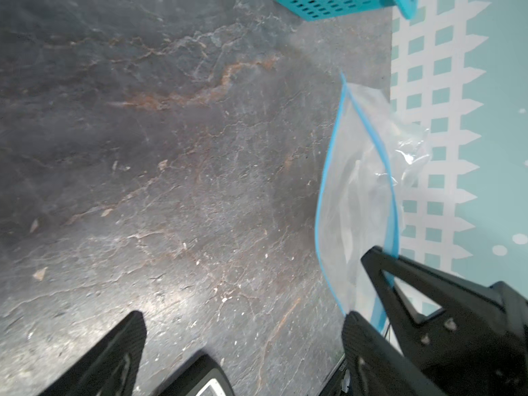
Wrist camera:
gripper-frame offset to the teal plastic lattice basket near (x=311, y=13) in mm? 80mm right, 144mm up and 245mm forward in the gripper frame.
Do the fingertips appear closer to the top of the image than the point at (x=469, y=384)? Yes.
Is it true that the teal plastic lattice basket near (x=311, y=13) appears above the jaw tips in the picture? Yes.
